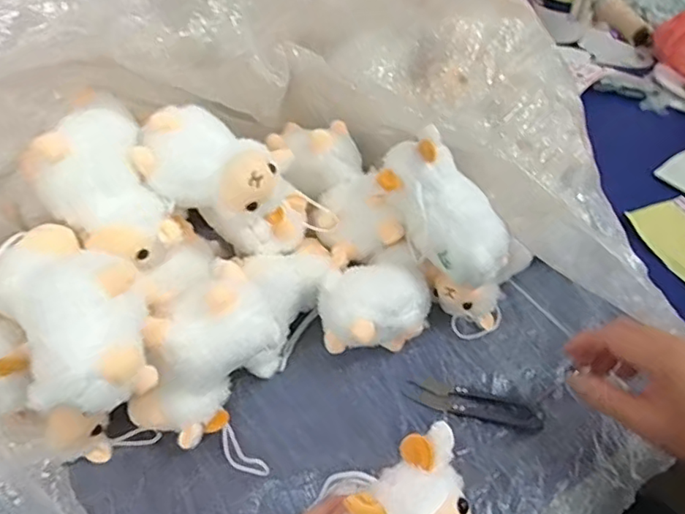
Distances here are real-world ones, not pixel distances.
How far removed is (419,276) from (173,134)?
209 mm

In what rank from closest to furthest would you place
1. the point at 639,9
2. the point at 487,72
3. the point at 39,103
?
the point at 39,103 → the point at 487,72 → the point at 639,9

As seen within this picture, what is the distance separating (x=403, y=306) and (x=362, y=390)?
0.073 metres

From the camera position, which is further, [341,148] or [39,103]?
[341,148]

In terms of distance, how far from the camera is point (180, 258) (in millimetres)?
421

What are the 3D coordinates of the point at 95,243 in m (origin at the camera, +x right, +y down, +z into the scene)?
(-0.159, -0.010, 0.393)

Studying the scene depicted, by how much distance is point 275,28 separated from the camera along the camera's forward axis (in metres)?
0.455

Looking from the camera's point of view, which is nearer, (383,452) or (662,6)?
(383,452)

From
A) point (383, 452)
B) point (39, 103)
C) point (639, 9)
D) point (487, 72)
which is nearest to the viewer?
point (39, 103)

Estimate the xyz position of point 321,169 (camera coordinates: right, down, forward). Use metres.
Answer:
(-0.016, -0.075, 0.487)

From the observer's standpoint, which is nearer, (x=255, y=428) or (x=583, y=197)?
(x=255, y=428)

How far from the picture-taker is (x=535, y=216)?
0.432m

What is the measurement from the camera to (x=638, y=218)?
1.848 feet

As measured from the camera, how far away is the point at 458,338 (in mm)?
476

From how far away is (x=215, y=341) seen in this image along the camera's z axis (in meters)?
0.368

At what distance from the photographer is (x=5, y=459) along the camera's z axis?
30.3 centimetres

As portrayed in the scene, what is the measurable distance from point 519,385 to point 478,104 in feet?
0.785

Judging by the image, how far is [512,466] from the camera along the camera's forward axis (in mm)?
391

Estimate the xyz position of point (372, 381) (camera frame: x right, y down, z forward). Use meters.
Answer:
(0.025, 0.096, 0.448)

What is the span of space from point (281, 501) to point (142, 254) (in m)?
0.184

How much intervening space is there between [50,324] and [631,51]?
884mm

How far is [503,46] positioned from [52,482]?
0.451 metres

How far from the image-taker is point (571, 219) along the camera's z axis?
0.416m
